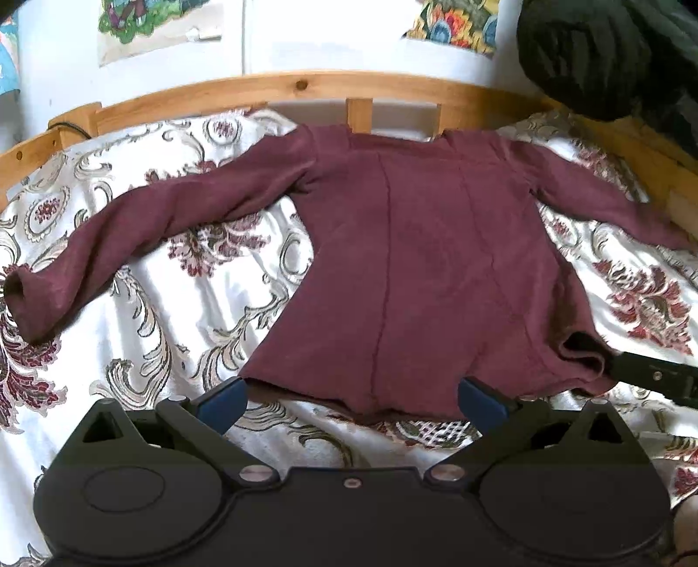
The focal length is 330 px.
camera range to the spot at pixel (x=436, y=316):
287 millimeters
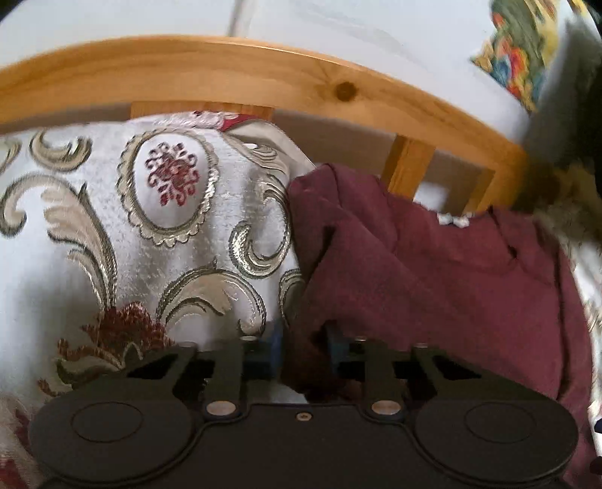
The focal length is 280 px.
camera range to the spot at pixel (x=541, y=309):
243 millimeters
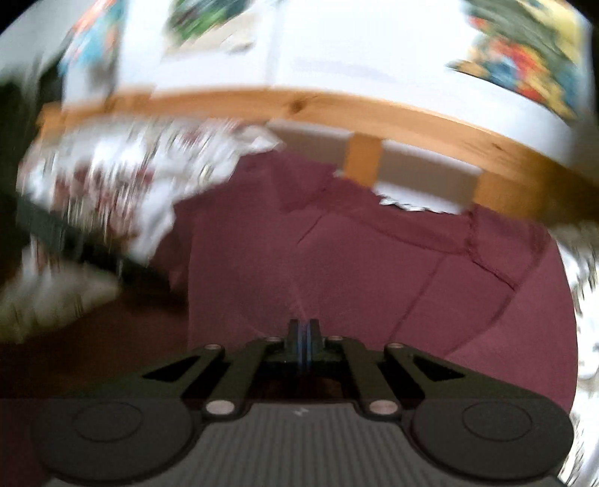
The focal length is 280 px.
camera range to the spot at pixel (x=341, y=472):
37 millimeters
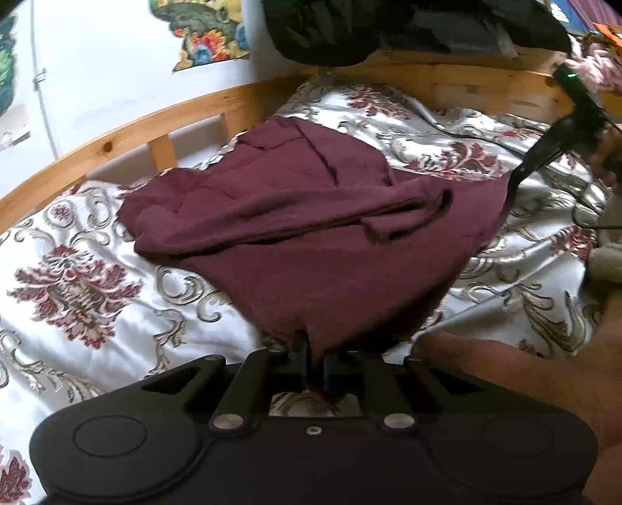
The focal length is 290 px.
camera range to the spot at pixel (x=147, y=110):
492 millimeters
